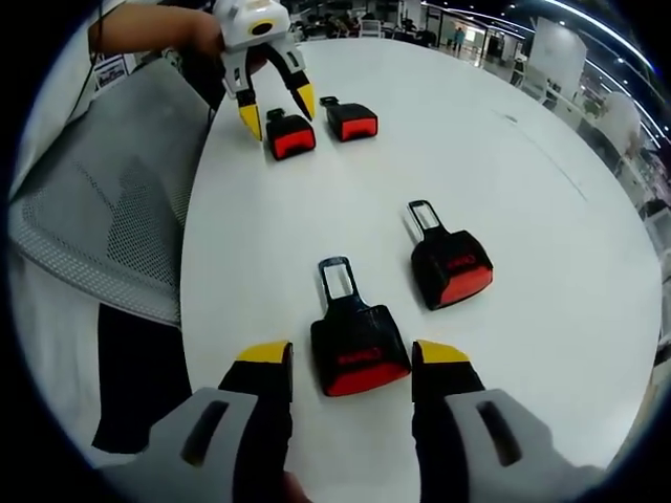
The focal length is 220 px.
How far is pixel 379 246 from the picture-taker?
174 mm

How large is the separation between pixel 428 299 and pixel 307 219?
0.384ft

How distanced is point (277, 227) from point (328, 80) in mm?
453

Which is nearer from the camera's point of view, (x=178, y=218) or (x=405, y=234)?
(x=405, y=234)

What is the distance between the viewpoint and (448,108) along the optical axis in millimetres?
345

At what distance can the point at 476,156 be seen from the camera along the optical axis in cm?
25.2

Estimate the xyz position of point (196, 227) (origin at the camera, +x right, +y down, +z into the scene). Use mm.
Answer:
(-145, -24, 189)

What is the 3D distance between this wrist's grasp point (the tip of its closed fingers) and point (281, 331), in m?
0.047

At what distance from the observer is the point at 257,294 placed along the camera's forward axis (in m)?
0.153

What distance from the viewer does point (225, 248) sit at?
0.175 meters

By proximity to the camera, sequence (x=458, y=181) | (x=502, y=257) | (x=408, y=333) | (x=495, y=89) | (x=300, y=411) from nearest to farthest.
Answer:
(x=300, y=411) → (x=408, y=333) → (x=502, y=257) → (x=458, y=181) → (x=495, y=89)

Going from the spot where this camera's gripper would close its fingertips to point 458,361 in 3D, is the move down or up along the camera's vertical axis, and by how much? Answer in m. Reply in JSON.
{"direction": "up", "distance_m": 0.019}

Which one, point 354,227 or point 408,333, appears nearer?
point 408,333

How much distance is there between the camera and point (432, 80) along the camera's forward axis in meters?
0.442

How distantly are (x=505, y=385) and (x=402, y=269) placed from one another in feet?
0.417

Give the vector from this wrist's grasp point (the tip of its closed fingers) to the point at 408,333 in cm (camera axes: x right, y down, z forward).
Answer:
(4.1, -0.7, 1.2)

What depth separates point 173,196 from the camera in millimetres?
224

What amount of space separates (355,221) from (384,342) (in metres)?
0.107

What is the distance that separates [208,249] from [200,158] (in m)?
0.183

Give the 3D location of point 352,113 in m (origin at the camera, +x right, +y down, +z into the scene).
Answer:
(0.014, -0.168, 0.235)

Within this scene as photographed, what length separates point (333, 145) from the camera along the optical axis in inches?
9.97

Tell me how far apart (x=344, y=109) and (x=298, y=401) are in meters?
0.307

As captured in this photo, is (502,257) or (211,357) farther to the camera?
(502,257)

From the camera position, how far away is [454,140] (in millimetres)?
272

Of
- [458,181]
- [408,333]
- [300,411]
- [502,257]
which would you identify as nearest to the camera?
[300,411]

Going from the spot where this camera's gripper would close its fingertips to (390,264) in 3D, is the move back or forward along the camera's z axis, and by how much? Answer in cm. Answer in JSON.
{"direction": "forward", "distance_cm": 4.0}

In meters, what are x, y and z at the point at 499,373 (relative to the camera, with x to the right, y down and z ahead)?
(0.116, 0.090, 0.115)
